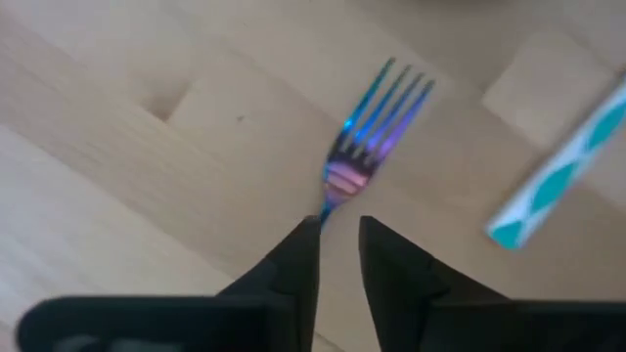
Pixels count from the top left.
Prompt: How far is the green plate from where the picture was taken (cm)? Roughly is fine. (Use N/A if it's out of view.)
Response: N/A

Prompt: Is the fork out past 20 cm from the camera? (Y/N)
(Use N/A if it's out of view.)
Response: N

